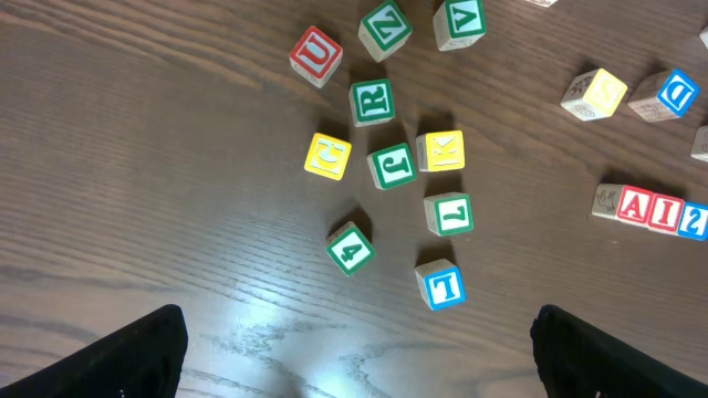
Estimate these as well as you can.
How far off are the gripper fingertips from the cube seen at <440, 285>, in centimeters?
21.2 cm.
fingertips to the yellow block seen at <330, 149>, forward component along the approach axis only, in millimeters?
194 mm.
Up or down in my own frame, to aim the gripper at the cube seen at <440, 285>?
Down.
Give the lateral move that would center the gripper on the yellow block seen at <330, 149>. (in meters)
0.020 m to the left.
